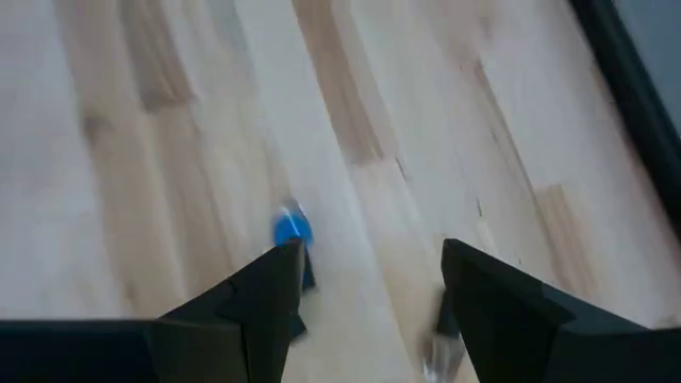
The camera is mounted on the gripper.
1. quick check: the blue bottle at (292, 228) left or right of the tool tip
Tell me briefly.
Easy: left.
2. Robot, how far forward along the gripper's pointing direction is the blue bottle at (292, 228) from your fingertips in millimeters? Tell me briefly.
117 mm from the fingertips.
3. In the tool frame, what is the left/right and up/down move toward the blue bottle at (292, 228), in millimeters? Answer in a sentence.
It's 44 mm left and 50 mm down.
